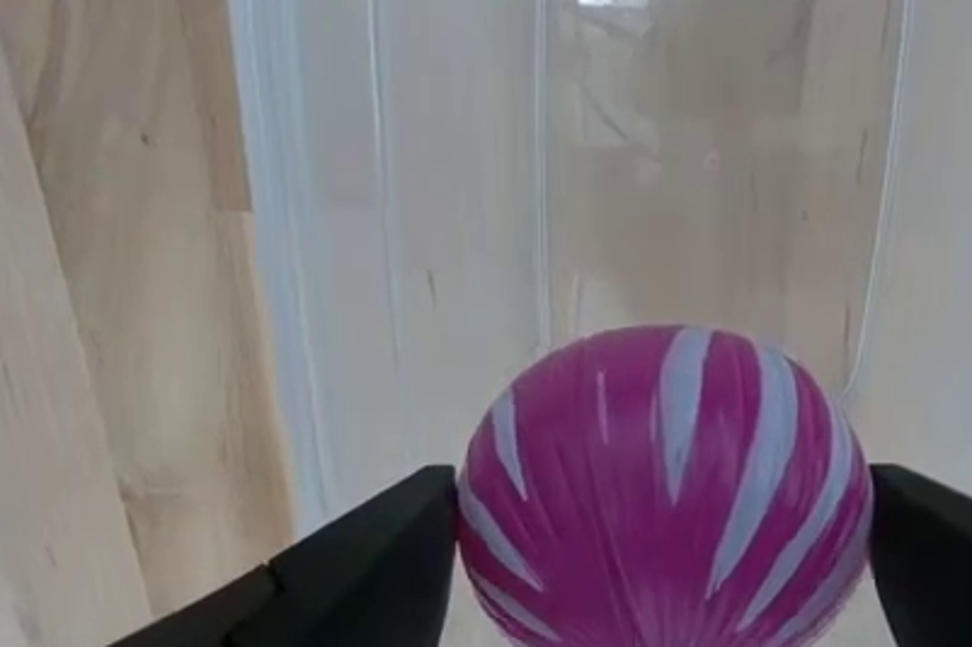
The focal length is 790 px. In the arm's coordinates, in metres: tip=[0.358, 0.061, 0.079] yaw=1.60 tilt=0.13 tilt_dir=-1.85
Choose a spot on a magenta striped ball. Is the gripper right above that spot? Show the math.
Magenta striped ball: at (665, 529)
Spot straight below the gripper: (678, 496)
Gap right in the picture ≈ -0.001 m
Gap up in the picture ≈ 0.007 m, after correcting for the viewing angle (in raw pixels, the point is below the landing spot)
Picture right, in the arm's axes = (cos(yaw), sin(yaw)) = (cos(1.60), sin(1.60)) = (-0.029, 1.000)
Picture up, in the arm's axes = (-sin(yaw), cos(yaw)) = (-1.000, -0.029)
Move = gap right · picture right + gap up · picture up = -0.001 · (-0.029, 1.000) + 0.007 · (-1.000, -0.029) = (-0.007, -0.001) m
Goal = tip + move = (0.358, 0.061) + (-0.007, -0.001) = (0.351, 0.060) m
Length of the move = √((-0.007)² + (-0.001)²) = 0.007 m
Lined up (within 0.02 m)? 0.007 < 0.02, so yes
